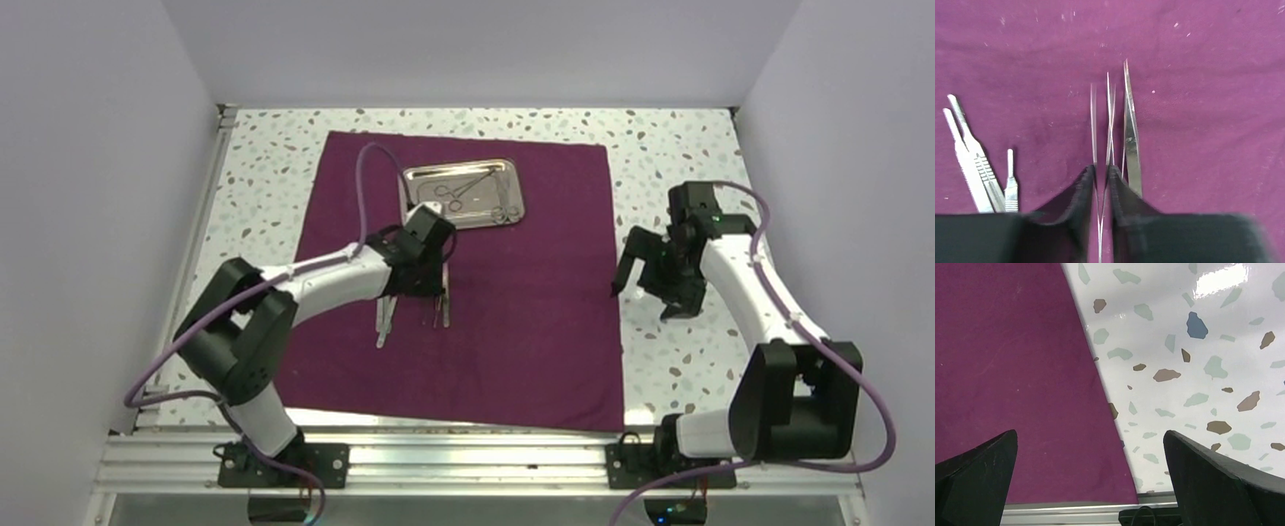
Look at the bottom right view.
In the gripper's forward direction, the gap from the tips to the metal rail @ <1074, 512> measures 4 centimetres.
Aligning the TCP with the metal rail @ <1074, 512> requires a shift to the left.
